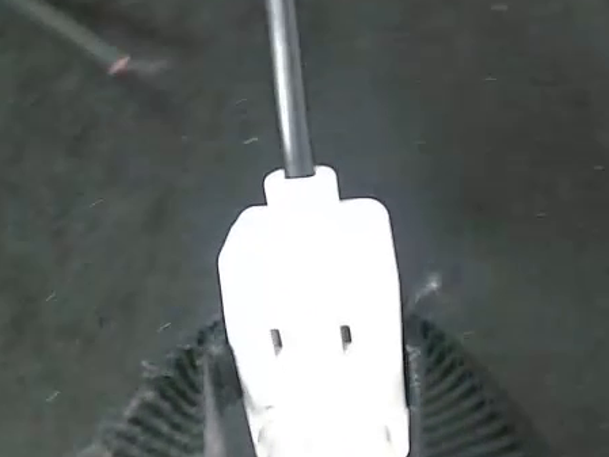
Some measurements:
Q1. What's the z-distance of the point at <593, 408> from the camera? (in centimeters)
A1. 22.6 centimeters or so.

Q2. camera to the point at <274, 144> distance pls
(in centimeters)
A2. Estimated at 19.8 centimeters.

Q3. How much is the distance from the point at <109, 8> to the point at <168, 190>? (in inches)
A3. 2.2 inches or so.

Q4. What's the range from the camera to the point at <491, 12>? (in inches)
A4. About 7.5 inches.

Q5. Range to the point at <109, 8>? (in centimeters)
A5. The depth is 18.7 centimeters.

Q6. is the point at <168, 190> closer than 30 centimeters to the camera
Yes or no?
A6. yes

